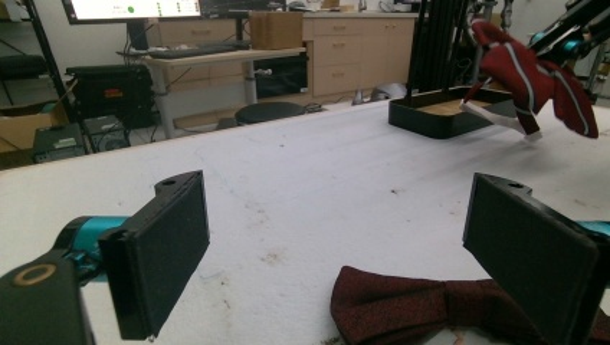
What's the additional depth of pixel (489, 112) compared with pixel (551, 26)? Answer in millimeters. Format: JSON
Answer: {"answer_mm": 75}
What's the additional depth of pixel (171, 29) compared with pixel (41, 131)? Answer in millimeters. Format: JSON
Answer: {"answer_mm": 816}
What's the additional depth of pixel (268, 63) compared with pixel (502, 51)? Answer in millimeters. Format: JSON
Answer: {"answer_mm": 2432}
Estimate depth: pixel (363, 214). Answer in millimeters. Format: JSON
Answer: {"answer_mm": 241}
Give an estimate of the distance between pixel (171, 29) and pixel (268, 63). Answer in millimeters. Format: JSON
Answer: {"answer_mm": 803}
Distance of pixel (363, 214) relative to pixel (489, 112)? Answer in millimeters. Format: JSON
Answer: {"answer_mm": 255}
